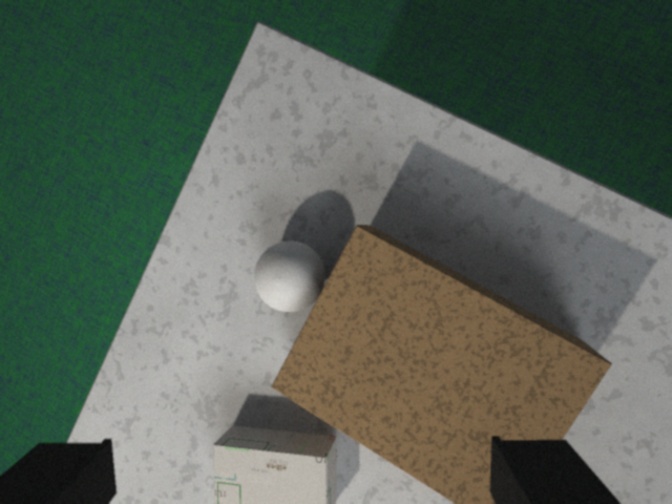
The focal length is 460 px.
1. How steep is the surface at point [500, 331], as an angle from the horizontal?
Roughly 0°.
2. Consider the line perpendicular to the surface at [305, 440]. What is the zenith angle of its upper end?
Roughly 90°.
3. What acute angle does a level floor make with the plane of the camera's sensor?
Roughly 13°.
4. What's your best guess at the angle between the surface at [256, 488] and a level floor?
Roughly 0°.
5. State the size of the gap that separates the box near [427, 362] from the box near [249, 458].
Roughly 1.3 in.
